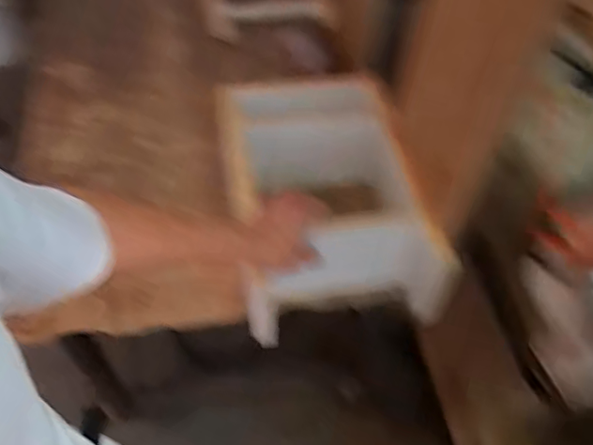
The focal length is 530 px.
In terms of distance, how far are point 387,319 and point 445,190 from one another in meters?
0.53

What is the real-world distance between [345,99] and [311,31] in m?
0.54

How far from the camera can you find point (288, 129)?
3.324 feet

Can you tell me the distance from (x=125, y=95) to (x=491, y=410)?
1.18 m

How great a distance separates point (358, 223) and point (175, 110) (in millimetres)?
650

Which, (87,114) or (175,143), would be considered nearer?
(175,143)

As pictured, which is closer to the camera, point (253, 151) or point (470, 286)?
point (253, 151)

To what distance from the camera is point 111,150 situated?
3.728ft

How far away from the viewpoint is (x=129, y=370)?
1.19m

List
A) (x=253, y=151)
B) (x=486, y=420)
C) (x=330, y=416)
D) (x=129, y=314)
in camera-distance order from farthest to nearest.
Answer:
(x=330, y=416)
(x=486, y=420)
(x=253, y=151)
(x=129, y=314)

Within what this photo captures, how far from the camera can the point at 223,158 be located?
43.13 inches

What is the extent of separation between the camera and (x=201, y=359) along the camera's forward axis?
5.010 ft

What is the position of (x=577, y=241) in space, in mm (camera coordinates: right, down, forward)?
(310, 21, 589)

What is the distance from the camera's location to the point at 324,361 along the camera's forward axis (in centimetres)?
149.4

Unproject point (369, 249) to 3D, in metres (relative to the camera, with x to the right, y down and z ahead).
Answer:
(0.105, 0.039, 0.772)

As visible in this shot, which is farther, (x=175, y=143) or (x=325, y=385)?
(x=325, y=385)

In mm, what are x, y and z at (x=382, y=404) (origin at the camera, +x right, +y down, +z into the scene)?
(233, 493, 1449)

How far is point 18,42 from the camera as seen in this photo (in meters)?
2.16

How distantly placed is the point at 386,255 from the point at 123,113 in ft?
2.57

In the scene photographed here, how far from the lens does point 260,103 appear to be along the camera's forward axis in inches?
39.20

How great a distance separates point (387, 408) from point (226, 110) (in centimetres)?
90.5

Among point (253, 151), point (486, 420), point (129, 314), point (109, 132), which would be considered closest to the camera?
point (129, 314)

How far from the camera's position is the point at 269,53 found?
1351 mm
